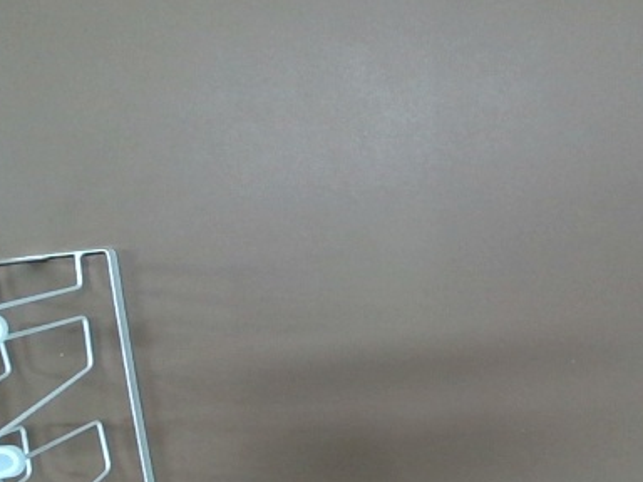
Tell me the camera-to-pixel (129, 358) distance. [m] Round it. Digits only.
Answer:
0.54
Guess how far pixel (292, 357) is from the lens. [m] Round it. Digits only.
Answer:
0.53
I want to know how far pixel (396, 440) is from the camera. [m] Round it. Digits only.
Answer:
0.52
